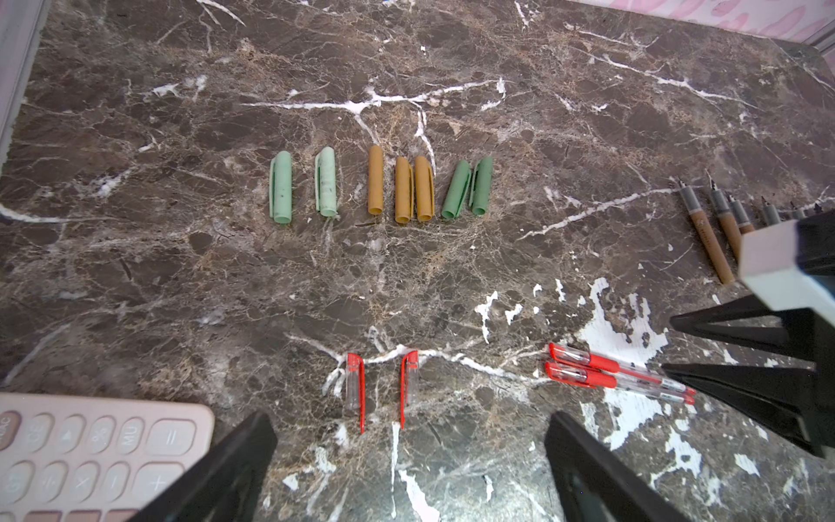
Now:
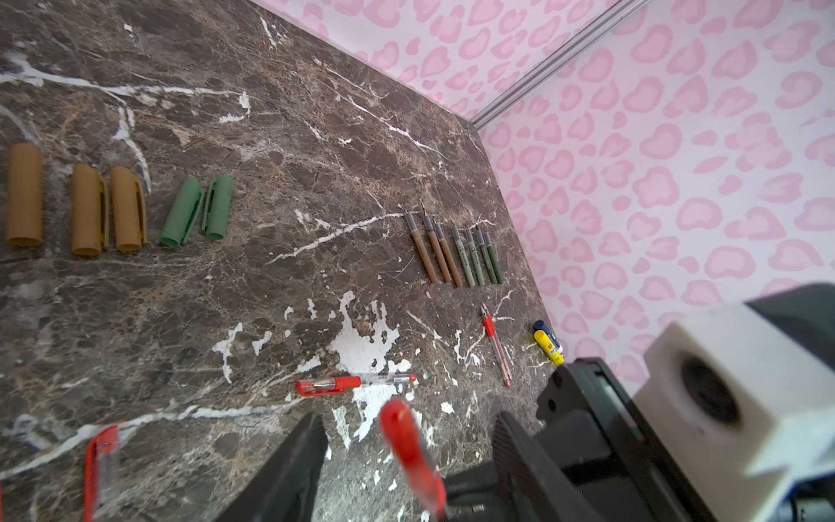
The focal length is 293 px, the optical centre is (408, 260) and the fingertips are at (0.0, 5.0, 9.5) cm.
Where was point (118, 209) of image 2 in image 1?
[418, 188]
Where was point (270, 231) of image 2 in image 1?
[521, 208]
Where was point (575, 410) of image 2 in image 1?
out of view
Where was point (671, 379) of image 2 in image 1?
out of view
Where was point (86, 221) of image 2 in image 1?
[402, 198]
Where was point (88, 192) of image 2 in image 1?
[403, 177]
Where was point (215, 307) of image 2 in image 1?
[476, 274]
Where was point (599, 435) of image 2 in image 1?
out of view
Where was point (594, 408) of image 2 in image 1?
out of view
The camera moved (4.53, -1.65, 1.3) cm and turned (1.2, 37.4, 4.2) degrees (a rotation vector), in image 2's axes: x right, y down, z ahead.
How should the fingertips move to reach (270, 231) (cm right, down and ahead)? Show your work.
Match in image 1: (521, 208)
Lens distortion: small
Corrected for the turn = (521, 208) rotated by (-1.2, -37.4, -4.2) degrees = (319, 215)
Shift in x = 319 − 270 = 49 px
Pixels from centre = 319 − 408 = -89 px
Depth = (focal length × move right − pixels from centre × move ahead) / shift = (293 × 4.53 − (-89) × 1.3) / 49 = (1327.29 − (-115.7)) / 49 = 1442.99 / 49 = 29.4 cm
Right of the camera ≈ -13.8 cm
Down from the camera ≈ -2.7 cm
From the fingertips = (right, down, depth) − fingertips = (-13.8, -2.7, 29.4) − (0.0, 5.0, 9.5) = (-13.8, -7.7, 19.9) cm
Is that point where the fingertips would close? no
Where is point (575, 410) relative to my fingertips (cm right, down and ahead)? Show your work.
Match in image 1: out of view, so can't triangulate
Depth ≈ 14.0 cm
Right of the camera ≈ 8.0 cm
Down from the camera ≈ 6.8 cm
From the fingertips = (right, down, depth) − fingertips = (8.0, 6.8, 14.0) − (0.0, 5.0, 9.5) = (8.0, 1.8, 4.5) cm
Is that point where the fingertips would close? no
